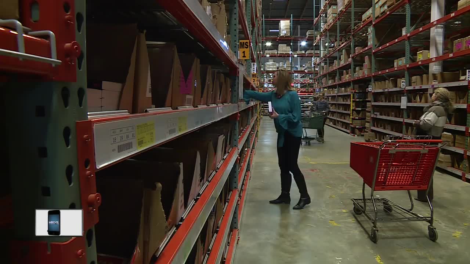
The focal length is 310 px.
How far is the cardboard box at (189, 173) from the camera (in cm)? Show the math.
Opposite edges: (136, 157), (186, 207)
True span ≈ 30.9 cm
Apparent span = sqrt((186 - 136)^2 + (207 - 157)^2) = 71 px
Depth = focal length * true span / apparent span = 310 * 30.9 / 71 = 134.9 cm
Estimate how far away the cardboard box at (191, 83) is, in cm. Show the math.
Opposite edges: (189, 54), (191, 105)
True span ≈ 22.2 cm
Apparent span = sqrt((191 - 189)^2 + (105 - 54)^2) = 51 px
Depth = focal length * true span / apparent span = 310 * 22.2 / 51 = 134.9 cm
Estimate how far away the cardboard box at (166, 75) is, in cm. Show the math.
Opposite edges: (166, 42), (172, 108)
True span ≈ 21.4 cm
Apparent span = sqrt((172 - 166)^2 + (108 - 42)^2) = 66 px
Depth = focal length * true span / apparent span = 310 * 21.4 / 66 = 100.5 cm
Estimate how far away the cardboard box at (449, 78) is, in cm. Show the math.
Opposite edges: (437, 77), (459, 75)
True span ≈ 37.5 cm
Apparent span = sqrt((459 - 437)^2 + (77 - 75)^2) = 22 px
Depth = focal length * true span / apparent span = 310 * 37.5 / 22 = 528.4 cm
